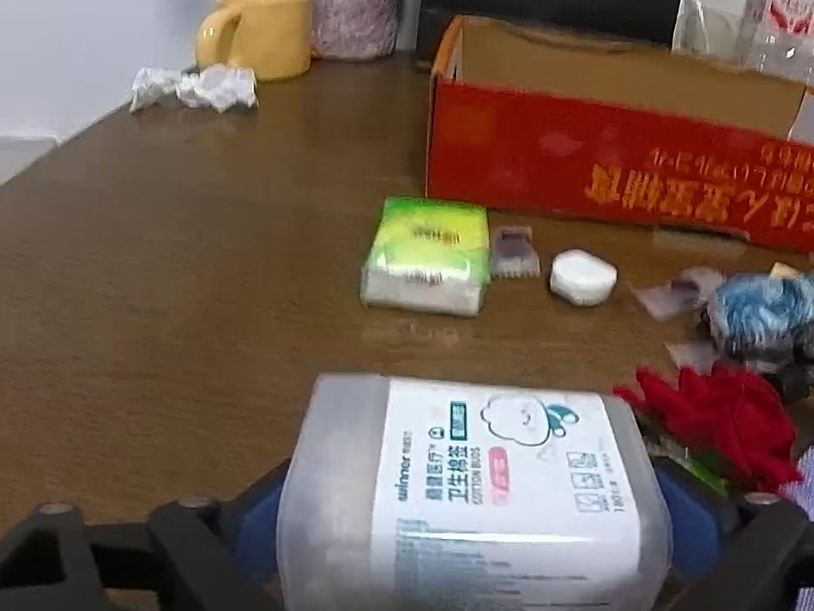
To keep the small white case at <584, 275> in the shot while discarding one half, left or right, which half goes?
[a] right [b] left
[b] left
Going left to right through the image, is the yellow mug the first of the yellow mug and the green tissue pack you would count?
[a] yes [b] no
[a] yes
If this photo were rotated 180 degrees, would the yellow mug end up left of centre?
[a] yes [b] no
[b] no
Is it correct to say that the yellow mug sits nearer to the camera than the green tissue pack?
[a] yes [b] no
[b] no
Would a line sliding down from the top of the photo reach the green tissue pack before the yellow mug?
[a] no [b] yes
[a] no
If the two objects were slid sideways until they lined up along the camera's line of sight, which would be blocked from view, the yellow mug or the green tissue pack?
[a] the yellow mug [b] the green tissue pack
[a] the yellow mug
